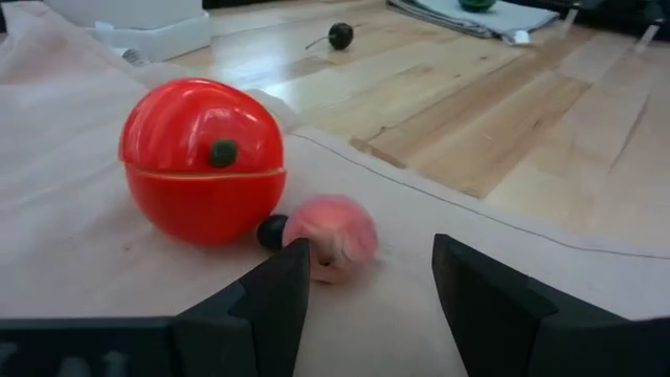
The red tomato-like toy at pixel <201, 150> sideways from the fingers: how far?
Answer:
left by 5.3 cm
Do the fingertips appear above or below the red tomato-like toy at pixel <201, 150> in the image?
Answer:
below
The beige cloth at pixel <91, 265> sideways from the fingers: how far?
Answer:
left by 9.6 cm
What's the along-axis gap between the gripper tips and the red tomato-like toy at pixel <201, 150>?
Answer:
about 0.7 cm
